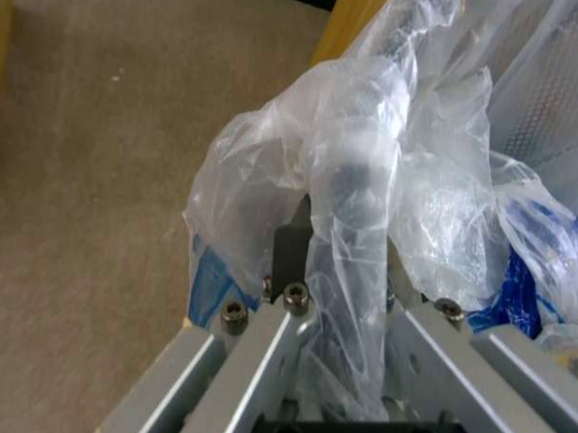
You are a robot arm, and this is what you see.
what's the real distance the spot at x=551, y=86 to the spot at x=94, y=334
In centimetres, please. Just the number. 52.5
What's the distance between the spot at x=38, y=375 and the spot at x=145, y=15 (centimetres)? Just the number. 59.4
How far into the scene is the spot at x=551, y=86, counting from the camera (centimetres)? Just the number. 16.7
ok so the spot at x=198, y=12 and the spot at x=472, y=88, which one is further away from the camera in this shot spot at x=198, y=12
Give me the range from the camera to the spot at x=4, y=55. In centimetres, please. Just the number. 54.0
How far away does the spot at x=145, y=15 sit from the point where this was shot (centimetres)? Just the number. 71.4
